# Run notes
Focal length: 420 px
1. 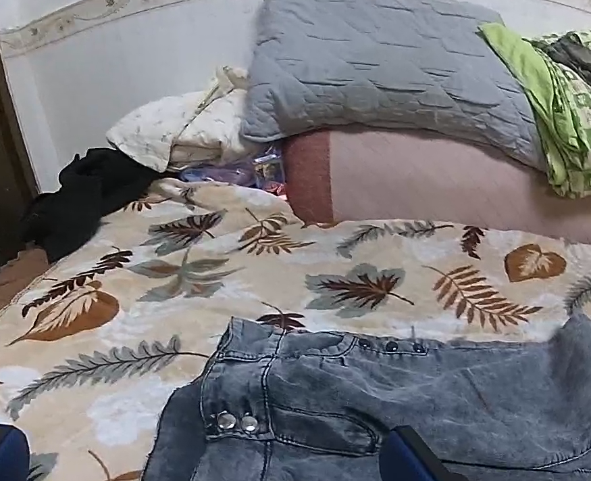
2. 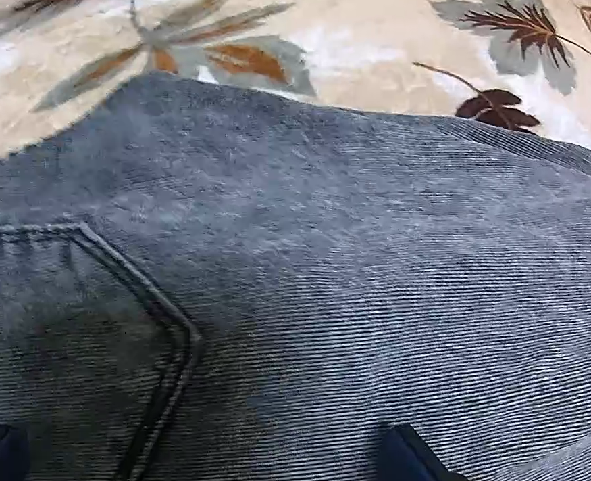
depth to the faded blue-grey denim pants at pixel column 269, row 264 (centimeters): 12.4
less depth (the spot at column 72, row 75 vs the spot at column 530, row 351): spot at column 530, row 351
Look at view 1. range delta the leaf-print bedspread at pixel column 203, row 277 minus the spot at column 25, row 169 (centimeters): -50.7
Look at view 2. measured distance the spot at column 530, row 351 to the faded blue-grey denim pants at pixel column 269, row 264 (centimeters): 9.0
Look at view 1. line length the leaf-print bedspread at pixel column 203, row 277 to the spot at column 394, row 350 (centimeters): 30.6
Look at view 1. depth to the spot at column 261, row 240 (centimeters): 72.6
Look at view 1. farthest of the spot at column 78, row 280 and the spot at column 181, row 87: spot at column 181, row 87
